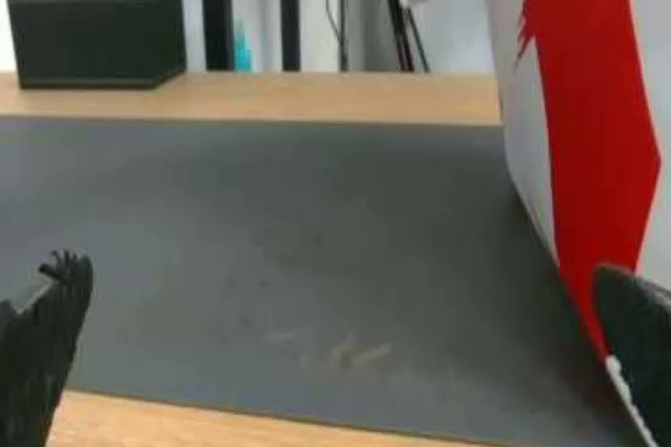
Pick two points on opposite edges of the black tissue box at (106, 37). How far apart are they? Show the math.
Actual span ≈ 22.8 cm
Edges: (12, 42), (182, 33)
Apparent span = sqrt((182 - 12)^2 + (42 - 33)^2) = 170 px
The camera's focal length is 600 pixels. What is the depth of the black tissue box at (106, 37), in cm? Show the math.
Distance = focal length * actual span / apparent span = 600 * 22.8 / 170 = 80.5 cm
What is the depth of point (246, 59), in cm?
123.3
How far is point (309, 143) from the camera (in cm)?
57.0
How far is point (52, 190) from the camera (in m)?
0.493
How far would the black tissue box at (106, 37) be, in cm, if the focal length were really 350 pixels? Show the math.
Distance = focal length * actual span / apparent span = 350 * 22.8 / 170 = 46.9 cm
